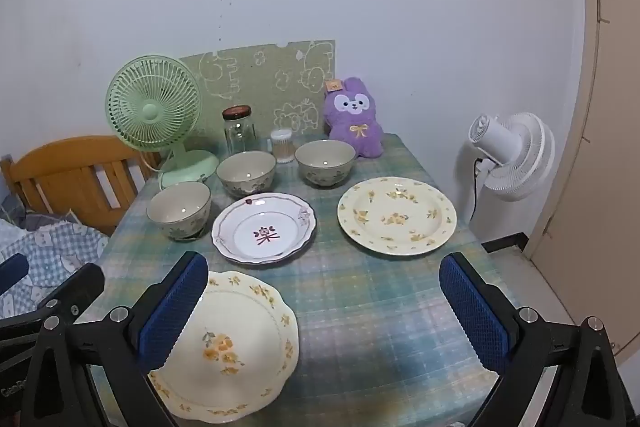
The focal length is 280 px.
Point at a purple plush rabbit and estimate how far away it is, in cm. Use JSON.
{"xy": [348, 112], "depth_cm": 66.5}
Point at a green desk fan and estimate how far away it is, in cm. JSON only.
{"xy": [155, 95], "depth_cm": 46.0}
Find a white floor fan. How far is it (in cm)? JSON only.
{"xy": [517, 144], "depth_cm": 66.5}
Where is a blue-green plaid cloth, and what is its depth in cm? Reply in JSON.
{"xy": [389, 368], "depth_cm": 25.8}
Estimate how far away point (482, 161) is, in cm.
73.0
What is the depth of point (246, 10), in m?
0.604
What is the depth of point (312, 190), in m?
0.579
